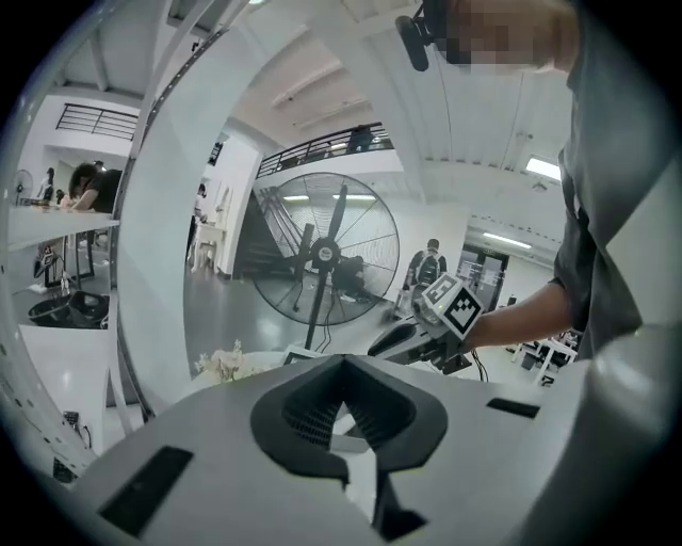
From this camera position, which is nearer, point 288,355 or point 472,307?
point 472,307

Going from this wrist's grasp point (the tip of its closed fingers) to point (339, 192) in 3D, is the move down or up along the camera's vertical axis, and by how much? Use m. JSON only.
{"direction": "up", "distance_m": 0.438}

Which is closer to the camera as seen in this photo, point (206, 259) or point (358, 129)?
point (206, 259)

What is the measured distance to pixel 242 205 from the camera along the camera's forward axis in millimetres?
2106

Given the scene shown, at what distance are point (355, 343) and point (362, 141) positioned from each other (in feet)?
13.042

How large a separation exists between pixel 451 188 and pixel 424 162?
79.0 centimetres

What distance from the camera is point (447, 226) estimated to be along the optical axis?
2894mm

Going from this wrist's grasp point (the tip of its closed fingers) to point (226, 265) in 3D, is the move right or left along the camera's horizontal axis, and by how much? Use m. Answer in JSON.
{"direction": "left", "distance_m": 1.774}

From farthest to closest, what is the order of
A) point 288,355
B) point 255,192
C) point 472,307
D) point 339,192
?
point 255,192, point 339,192, point 288,355, point 472,307

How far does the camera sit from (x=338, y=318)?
880 mm

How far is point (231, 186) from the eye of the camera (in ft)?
7.713

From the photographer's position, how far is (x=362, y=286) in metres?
0.839

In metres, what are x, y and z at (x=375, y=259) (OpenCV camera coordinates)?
(0.182, -0.064, 0.812)

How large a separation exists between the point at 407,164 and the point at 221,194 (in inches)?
134.81

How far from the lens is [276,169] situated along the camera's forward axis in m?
4.549

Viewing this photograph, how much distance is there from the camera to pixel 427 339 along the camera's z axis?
0.215m

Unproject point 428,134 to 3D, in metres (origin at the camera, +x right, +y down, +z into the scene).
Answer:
(1.148, -1.780, 1.539)

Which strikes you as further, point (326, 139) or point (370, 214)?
point (326, 139)

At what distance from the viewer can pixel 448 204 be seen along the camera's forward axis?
2.859 metres

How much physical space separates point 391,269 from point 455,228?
3.010 m

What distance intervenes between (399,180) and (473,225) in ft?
7.900

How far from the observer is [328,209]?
0.741 metres

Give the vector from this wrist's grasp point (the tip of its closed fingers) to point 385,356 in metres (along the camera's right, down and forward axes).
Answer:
(0.063, 0.081, 0.122)

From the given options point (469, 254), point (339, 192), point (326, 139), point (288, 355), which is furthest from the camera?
point (469, 254)

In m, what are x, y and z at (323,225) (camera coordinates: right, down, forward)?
(-0.081, -0.225, 0.755)

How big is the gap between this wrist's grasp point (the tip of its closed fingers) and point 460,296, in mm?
187

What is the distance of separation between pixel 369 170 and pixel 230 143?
3.727m
